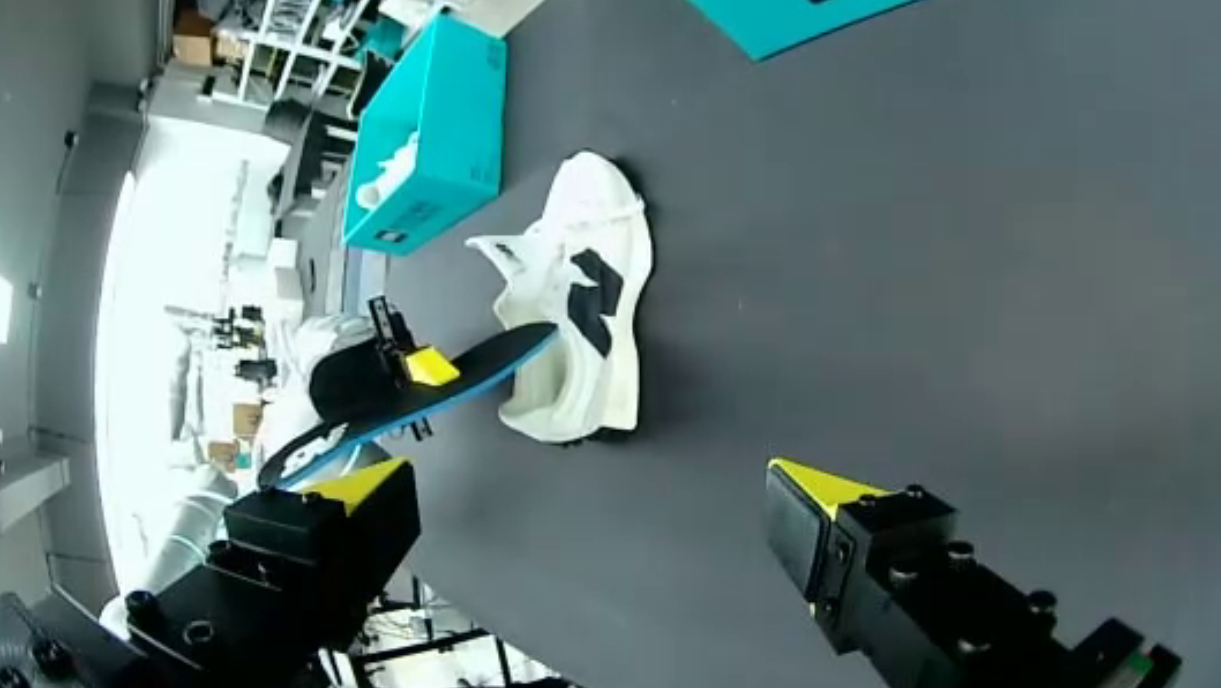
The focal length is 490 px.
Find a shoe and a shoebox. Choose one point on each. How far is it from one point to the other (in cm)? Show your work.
Shoe: at (578, 271), depth ≈ 43.6 cm
Shoebox: at (439, 93), depth ≈ 63.8 cm
Offset across the image ≈ 34.0 cm
Depth offset = 63.8 − 43.6 = 20.2 cm
Total distance = √(offset across the image² + depth offset²) = √(34.0² + 20.2²) = 39.5 cm
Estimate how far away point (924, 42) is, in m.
0.28
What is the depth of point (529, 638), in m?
0.53
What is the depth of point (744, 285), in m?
0.39
